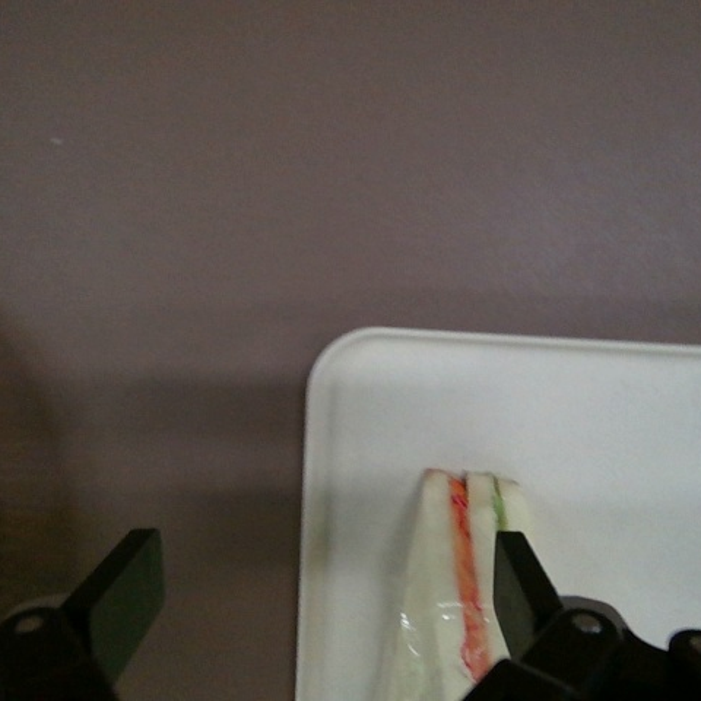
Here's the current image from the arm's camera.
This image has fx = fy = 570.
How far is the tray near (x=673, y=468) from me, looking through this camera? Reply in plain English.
By my estimate, the tray is 27.0 cm from the camera.
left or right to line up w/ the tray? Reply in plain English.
Horizontally, the tray is offset from the gripper to the right.
